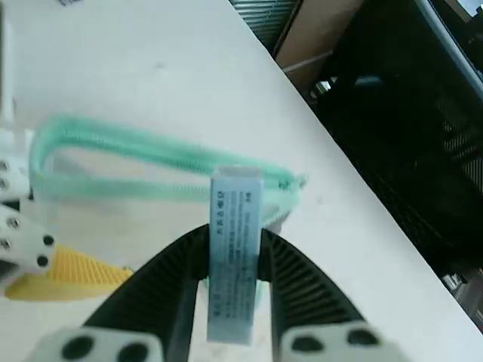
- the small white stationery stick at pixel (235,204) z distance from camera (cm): 11.5
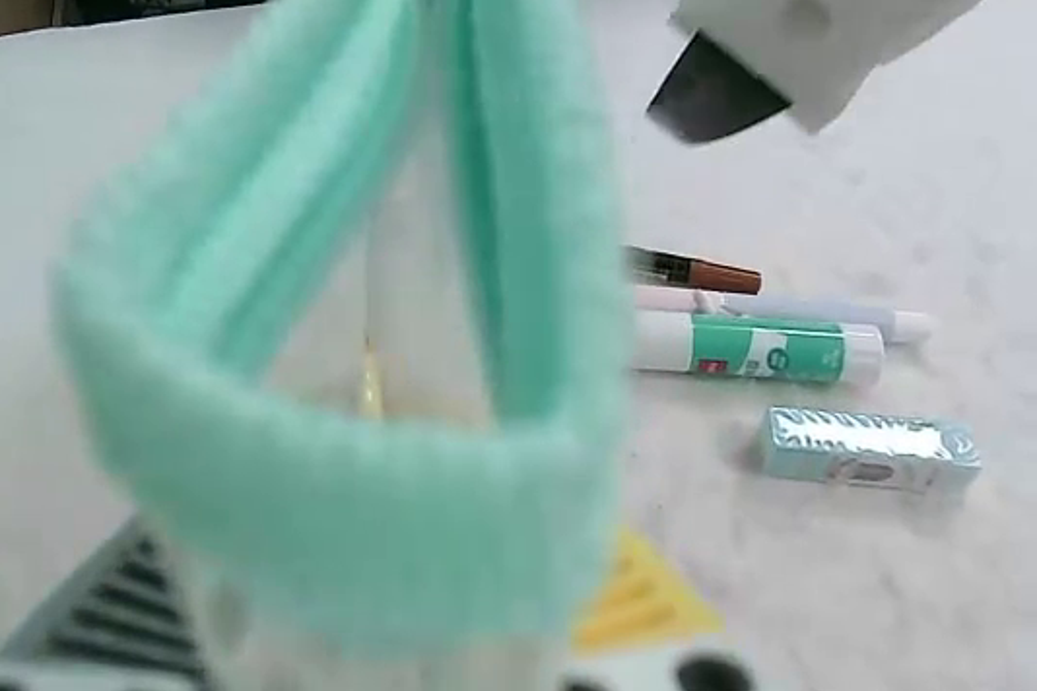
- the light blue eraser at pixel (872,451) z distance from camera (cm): 26.3
